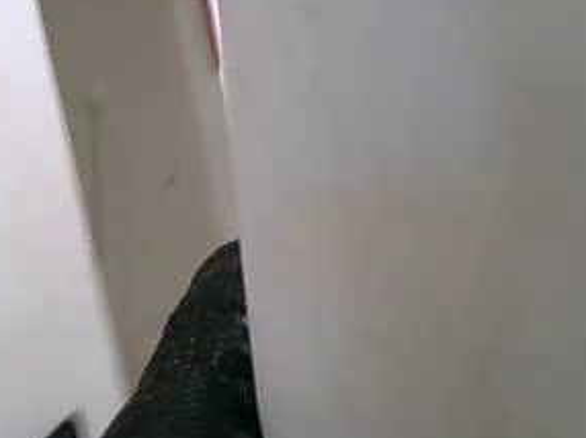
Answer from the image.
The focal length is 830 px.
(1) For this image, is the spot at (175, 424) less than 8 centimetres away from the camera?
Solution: yes
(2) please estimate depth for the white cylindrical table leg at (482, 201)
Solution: 5.2 centimetres
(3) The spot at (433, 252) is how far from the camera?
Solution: 5.3 centimetres
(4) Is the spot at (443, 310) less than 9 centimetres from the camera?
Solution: yes
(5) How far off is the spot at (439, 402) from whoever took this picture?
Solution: 5.3 centimetres
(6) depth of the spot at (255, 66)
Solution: 5.8 centimetres
